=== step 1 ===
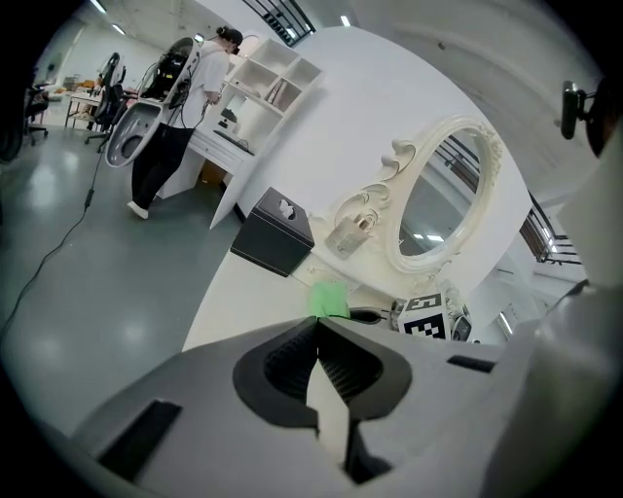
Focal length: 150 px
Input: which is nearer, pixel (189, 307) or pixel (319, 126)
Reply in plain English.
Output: Of pixel (319, 126) and pixel (189, 307), the one nearer the lens is pixel (189, 307).
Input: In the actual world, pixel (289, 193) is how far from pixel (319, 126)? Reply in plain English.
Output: Pixel (319, 126) lies at a distance from pixel (289, 193) of about 2.5 ft.
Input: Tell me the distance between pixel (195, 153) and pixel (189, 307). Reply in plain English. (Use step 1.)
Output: As the crow flies, pixel (195, 153) to pixel (189, 307) is 5.0 ft.
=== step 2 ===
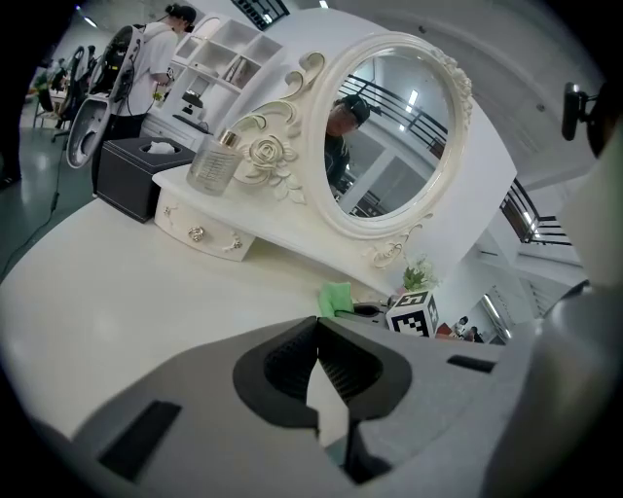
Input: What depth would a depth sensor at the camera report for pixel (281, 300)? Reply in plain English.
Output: The depth of pixel (281, 300) is 0.9 ft.
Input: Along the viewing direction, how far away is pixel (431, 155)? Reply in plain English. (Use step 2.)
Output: Along the camera's viewing axis, pixel (431, 155) is 6.9 ft out.
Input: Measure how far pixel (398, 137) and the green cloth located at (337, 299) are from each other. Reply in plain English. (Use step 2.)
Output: Measured in 3D, the distance from pixel (398, 137) to the green cloth located at (337, 299) is 10.9 ft.
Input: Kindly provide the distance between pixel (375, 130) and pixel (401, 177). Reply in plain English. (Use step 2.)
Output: The vector from pixel (375, 130) to pixel (401, 177) has a length of 3.6 ft.
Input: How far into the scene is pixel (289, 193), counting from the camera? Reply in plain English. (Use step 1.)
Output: The camera sees pixel (289, 193) at a depth of 4.6 ft.
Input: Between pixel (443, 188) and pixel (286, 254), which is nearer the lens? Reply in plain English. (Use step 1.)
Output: The nearer to the camera, of pixel (286, 254) and pixel (443, 188), is pixel (286, 254).
